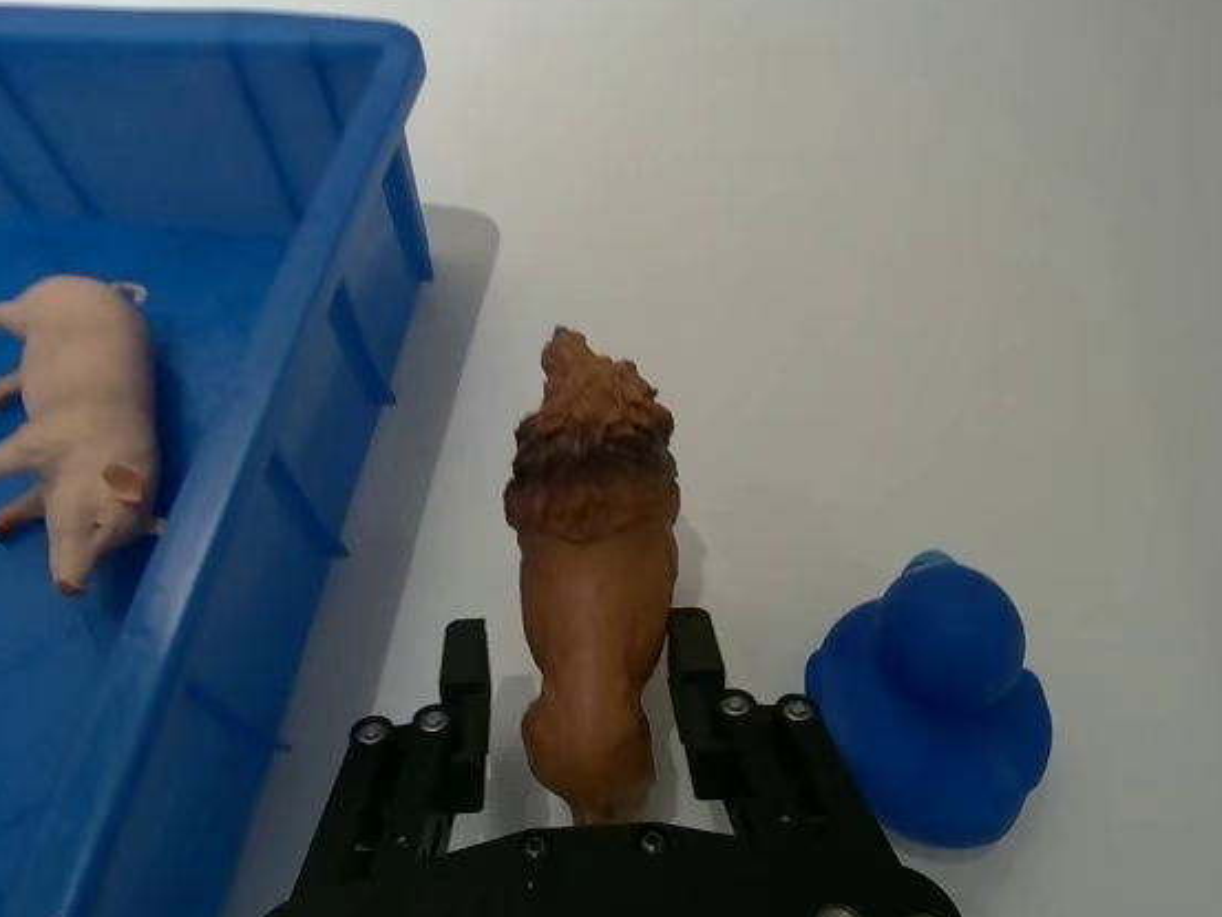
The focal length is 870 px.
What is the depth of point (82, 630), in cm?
20.5
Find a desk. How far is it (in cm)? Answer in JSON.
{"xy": [955, 228], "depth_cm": 27.0}
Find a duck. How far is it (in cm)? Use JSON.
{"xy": [933, 694], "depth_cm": 16.0}
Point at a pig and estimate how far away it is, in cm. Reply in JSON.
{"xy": [74, 416], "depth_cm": 20.6}
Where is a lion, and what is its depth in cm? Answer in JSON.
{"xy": [595, 562], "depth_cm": 16.4}
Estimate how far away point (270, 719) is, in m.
0.189
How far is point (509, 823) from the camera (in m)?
0.184
